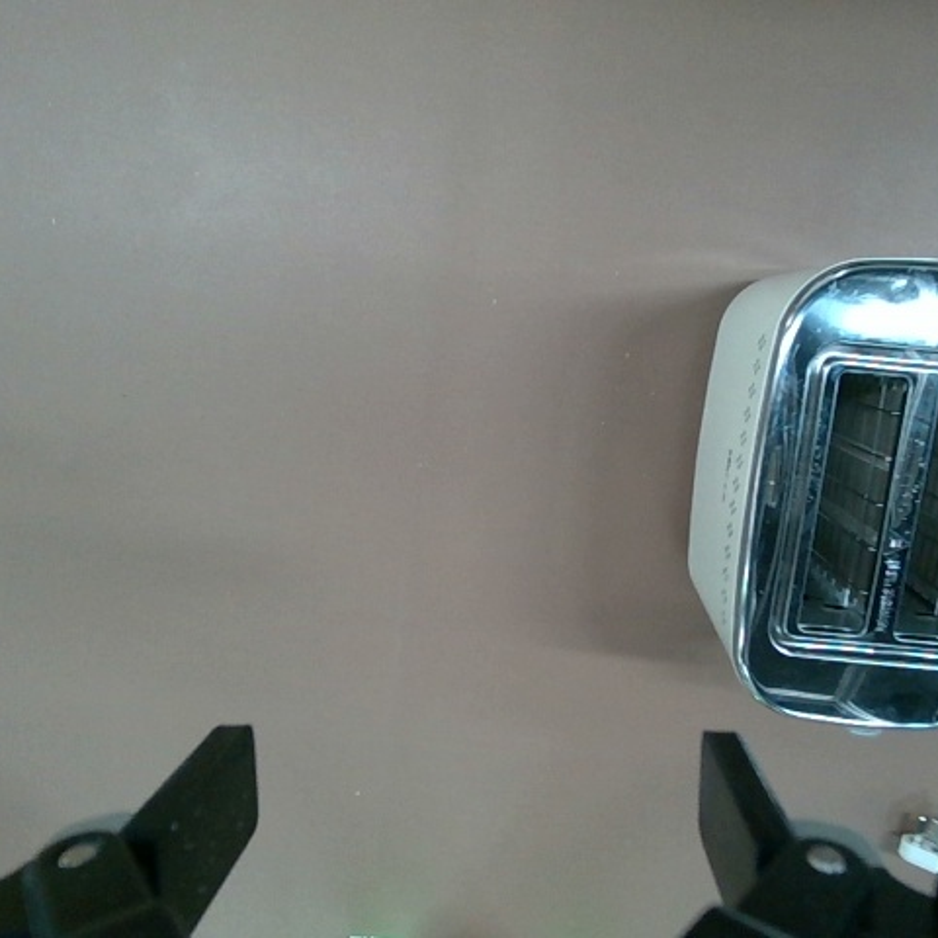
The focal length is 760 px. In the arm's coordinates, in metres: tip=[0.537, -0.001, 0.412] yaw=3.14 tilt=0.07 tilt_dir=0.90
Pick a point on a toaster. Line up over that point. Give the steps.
Toaster: pixel (890, 487)
Where the gripper would land: (540, 455)
Offset right in the picture ≈ 0.186 m
Offset up in the picture ≈ 0.009 m (as if seen from straight overhead; perspective puts the point's pixel below the landing spot)
Picture right, in the arm's axes = (cos(yaw), sin(yaw)) = (cos(3.14), sin(3.14)) = (-1.000, 0.002)
Picture up, in the arm's axes = (-sin(yaw), cos(yaw)) = (-0.002, -1.000)
Move = offset right × picture right + offset up × picture up = 0.186 × (-1.000, 0.002) + 0.009 × (-0.002, -1.000) = (-0.186, -0.009) m
Target = tip + move = (0.537, -0.001) + (-0.186, -0.009) = (0.351, -0.010) m
Distance to move = √((-0.186)² + (-0.009)²) = 0.186 m
Lined up to begin with (within 0.02 m)? 0.186 ≥ 0.02, so no
